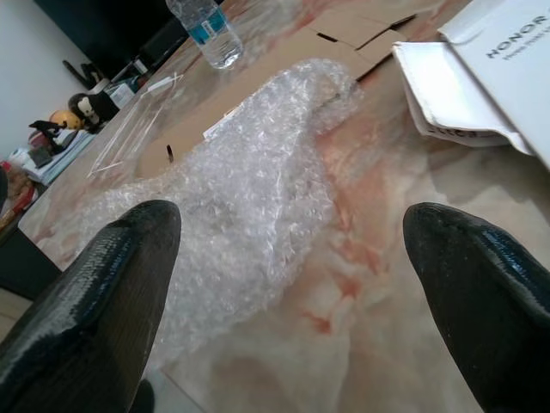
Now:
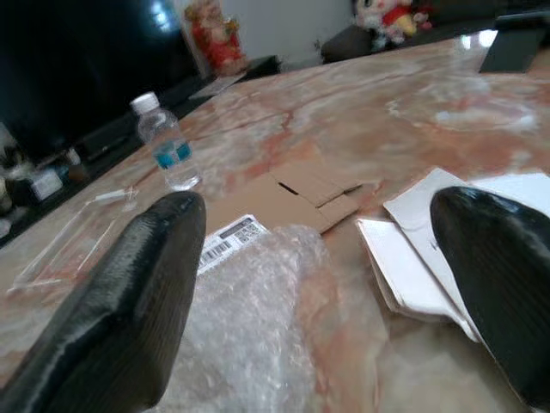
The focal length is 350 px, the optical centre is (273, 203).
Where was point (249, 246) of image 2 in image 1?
[264, 88]
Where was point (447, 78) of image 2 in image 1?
out of view
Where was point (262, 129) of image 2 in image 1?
out of view
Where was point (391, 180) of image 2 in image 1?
[455, 0]
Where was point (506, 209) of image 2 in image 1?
out of view
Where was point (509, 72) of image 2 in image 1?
out of view
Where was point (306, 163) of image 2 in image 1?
[351, 7]
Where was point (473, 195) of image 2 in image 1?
out of view
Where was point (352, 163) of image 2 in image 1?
out of view
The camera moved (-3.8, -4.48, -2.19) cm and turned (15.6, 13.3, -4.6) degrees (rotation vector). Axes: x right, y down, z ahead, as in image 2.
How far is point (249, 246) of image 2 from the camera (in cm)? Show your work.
Same point in image 1: (264, 88)
Lens distortion: small
Corrected for the turn = (264, 88) rotated by (-15.6, -13.3, 4.6) degrees = (188, 182)
Shift in y = 182 - 246 = -64 px
Pixels from centre = 182 - 203 = -21 px
Depth = (focal length × move down - pixels from centre × move ahead) / shift = (350 × (-4.48) - (-21) × (-2.19)) / (-64) = (-1568 - 45.99) / (-64) = -1613.99 / (-64) = 25.2 cm
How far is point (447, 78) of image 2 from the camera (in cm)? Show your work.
Same point in image 1: out of view, so can't triangulate
Depth by eye ≈ 53.7 cm
